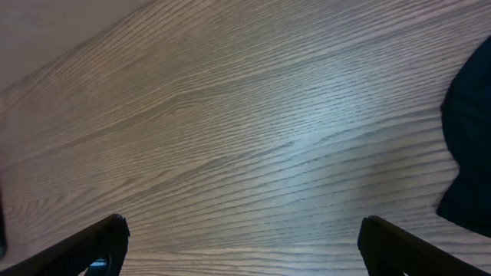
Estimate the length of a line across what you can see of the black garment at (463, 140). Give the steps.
Real span ≈ 14.9 cm
Edges: (463, 66), (463, 226)
Span in the image = 226 - 66 = 160 px
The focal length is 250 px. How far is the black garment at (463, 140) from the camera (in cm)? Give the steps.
Depth = focal length · real span / span in the image = 250 · 14.9 / 160 = 23.3 cm
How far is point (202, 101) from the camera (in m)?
0.345
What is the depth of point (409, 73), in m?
0.249
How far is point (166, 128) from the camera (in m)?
0.371
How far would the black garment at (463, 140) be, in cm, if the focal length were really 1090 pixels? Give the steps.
Depth = focal length · real span / span in the image = 1090 · 14.9 / 160 = 101.5 cm
